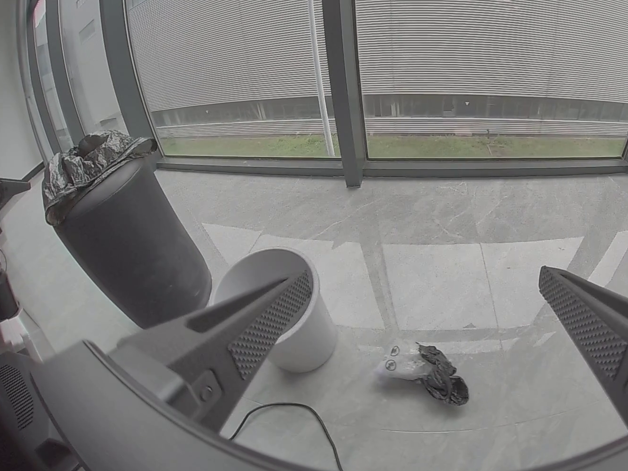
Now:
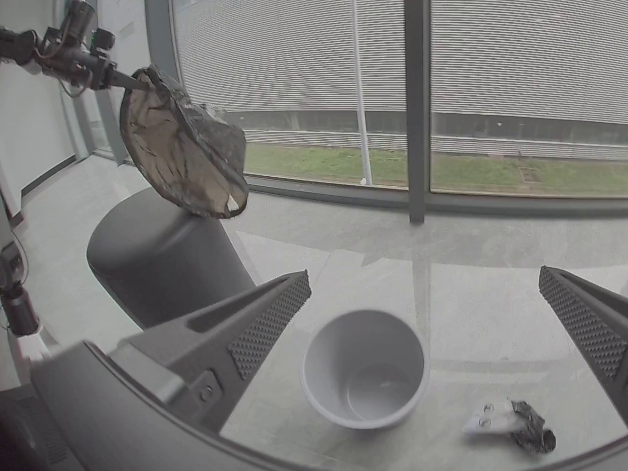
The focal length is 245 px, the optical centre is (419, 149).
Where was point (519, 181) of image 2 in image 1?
[460, 150]
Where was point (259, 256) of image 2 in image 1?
[206, 227]
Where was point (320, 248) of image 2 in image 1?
[258, 218]
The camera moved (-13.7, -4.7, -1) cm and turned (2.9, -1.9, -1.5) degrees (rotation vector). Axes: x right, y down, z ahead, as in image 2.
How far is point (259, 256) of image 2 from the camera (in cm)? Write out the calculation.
In image 1: (206, 227)
Lens distortion: too large to triangulate
Estimated depth ≈ 48.0 cm
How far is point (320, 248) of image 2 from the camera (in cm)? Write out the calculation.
In image 1: (258, 218)
Lens distortion: too large to triangulate
Estimated depth ≈ 50.9 cm
